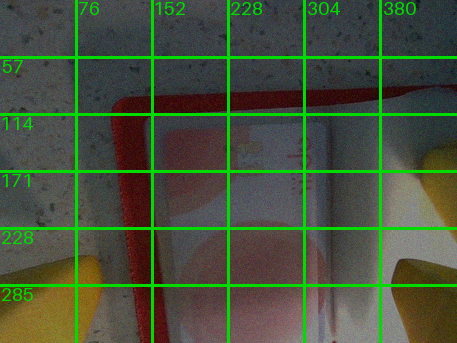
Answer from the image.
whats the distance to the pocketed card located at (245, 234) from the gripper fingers around 1.3cm
